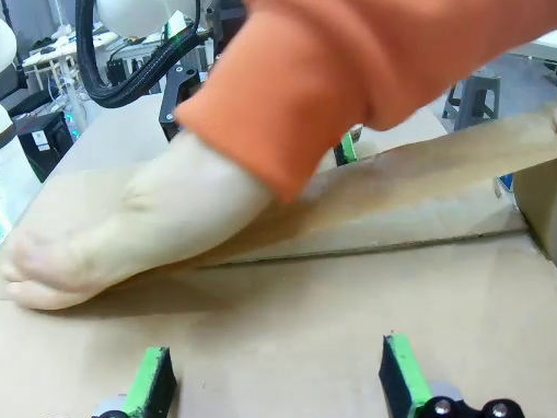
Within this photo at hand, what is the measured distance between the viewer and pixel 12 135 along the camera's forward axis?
23.00 inches

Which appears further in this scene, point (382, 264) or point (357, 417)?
point (382, 264)

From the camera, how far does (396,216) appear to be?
0.744 ft

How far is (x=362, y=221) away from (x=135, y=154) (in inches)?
16.65

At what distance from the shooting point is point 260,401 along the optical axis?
134 mm

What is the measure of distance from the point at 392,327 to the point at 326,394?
0.041 meters

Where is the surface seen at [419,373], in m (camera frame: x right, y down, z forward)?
(0.044, 0.049, 0.109)

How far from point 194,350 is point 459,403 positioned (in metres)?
0.105

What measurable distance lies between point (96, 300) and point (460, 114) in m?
2.449

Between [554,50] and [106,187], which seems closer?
[106,187]

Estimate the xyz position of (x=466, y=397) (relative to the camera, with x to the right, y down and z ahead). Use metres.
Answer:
(0.072, 0.070, 0.126)

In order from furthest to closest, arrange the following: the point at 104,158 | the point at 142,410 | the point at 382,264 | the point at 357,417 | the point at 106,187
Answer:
the point at 104,158, the point at 106,187, the point at 382,264, the point at 357,417, the point at 142,410

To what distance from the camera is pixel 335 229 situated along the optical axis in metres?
0.220

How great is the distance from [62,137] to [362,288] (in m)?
2.240

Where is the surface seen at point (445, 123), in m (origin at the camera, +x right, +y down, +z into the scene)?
(1.102, -0.576, 2.424)

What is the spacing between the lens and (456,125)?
228.7 centimetres

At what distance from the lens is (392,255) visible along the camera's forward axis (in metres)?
0.207

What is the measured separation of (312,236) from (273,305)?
0.188 feet

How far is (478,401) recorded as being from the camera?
0.408ft

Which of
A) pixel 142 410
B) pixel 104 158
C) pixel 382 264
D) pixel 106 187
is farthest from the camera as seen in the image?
pixel 104 158

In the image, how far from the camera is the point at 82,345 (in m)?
0.157

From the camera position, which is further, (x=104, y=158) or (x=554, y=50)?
(x=554, y=50)

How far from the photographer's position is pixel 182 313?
177 millimetres
